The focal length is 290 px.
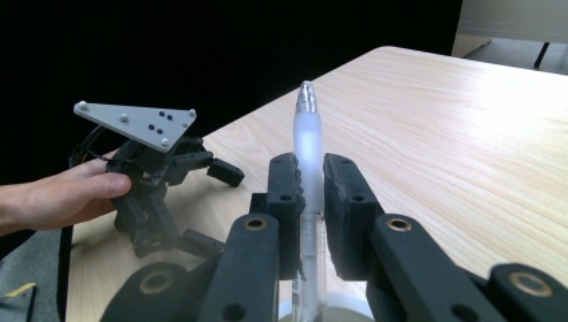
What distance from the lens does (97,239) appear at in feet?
1.113

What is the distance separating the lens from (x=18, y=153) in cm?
73.6

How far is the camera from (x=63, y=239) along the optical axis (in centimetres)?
35.3

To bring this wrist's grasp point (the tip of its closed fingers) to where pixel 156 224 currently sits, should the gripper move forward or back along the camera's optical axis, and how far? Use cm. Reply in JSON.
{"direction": "forward", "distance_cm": 13.5}

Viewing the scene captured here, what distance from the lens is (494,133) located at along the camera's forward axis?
1.016 ft

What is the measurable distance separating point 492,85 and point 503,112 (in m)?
0.066

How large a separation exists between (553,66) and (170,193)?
203.4cm

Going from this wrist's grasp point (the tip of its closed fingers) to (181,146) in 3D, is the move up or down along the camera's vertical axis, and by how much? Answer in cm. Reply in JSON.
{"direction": "up", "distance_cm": 2.1}

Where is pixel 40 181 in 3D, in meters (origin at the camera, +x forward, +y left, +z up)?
(0.262, 0.220, -0.019)

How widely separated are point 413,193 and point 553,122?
0.175m

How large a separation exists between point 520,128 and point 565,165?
64 millimetres

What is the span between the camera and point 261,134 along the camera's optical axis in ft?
1.410

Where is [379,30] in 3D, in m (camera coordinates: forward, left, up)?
(1.053, -0.350, 0.473)

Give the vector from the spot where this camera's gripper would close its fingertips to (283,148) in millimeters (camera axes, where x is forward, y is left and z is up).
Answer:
(277, 9, 23)

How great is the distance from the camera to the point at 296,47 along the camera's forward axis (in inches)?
37.01

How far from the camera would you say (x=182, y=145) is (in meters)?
0.315

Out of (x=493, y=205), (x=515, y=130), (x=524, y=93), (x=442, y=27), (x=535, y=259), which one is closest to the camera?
(x=535, y=259)

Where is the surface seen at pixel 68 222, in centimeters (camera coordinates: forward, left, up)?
(28.4, 21.1, -6.0)

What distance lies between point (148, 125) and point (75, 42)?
25.36 inches

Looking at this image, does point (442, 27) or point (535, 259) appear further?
point (442, 27)

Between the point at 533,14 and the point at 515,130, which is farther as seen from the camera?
the point at 533,14

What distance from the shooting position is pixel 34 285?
4.032 ft

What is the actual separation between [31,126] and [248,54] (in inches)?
23.44

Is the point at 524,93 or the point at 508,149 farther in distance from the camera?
the point at 524,93

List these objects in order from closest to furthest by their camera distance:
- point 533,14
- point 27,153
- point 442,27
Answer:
point 27,153 < point 442,27 < point 533,14

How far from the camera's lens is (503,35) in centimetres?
139.6

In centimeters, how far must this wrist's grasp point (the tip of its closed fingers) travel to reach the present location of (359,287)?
14.7
